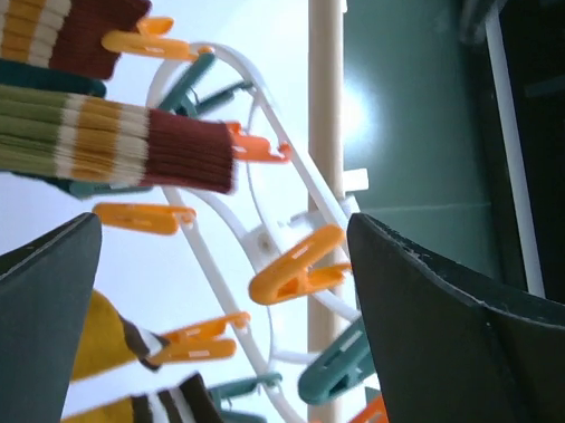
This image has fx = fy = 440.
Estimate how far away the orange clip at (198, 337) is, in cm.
30.9
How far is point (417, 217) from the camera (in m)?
1.219
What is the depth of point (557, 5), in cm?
154.0
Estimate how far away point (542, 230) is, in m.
1.481
